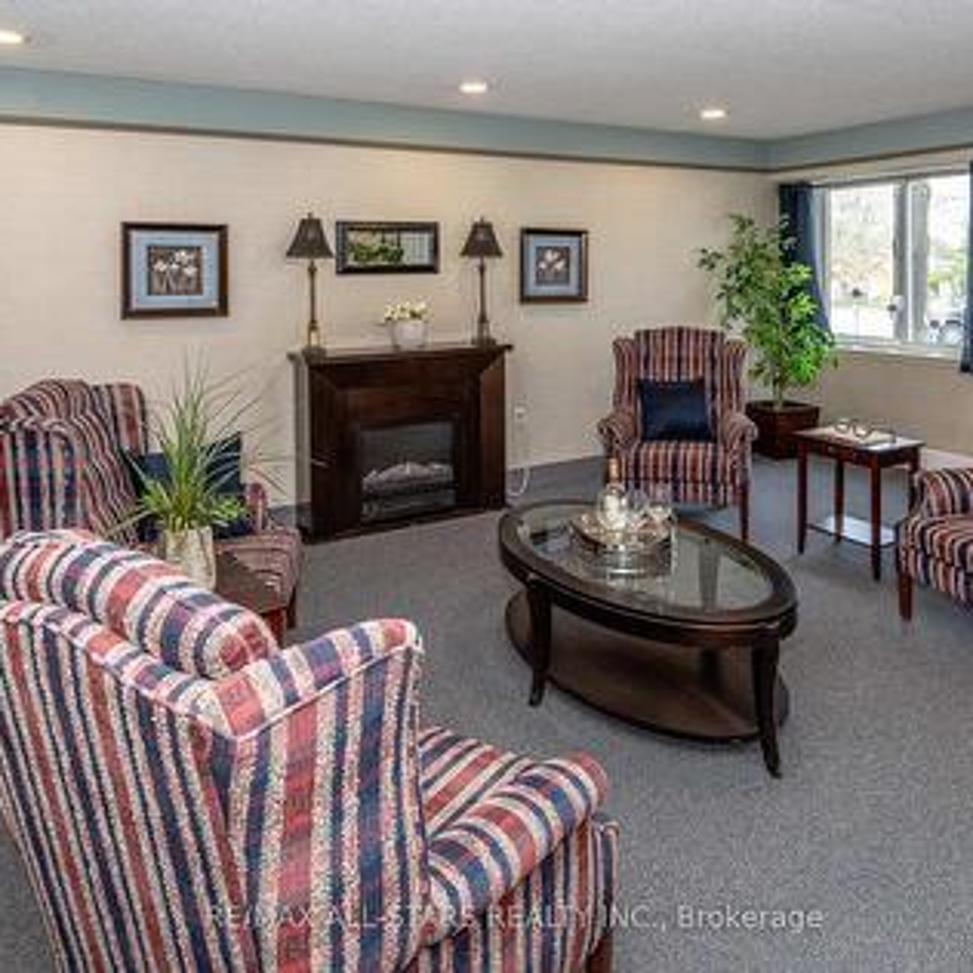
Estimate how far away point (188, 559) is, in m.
2.846
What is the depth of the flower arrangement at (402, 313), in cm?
589.8
